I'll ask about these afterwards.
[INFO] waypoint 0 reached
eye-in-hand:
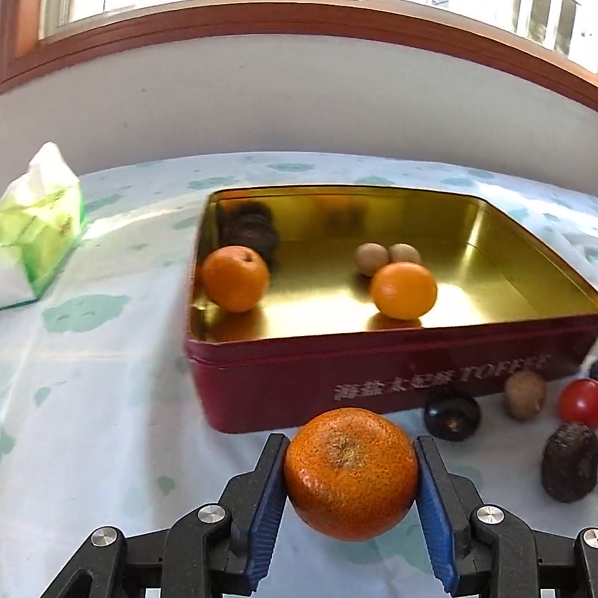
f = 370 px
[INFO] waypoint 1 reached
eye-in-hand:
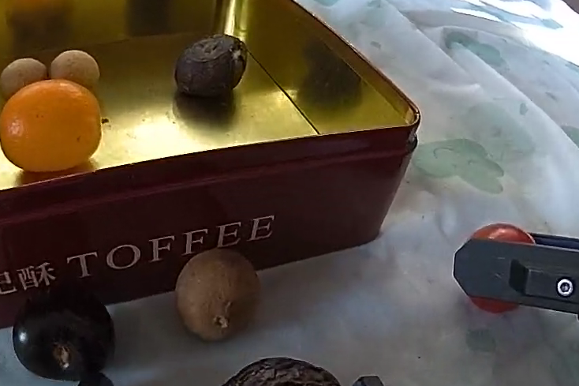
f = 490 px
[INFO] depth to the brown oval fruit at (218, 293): 128 millimeters
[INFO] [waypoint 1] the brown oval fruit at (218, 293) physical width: 24 millimeters
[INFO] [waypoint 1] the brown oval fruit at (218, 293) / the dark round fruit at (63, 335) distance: 42 millimeters
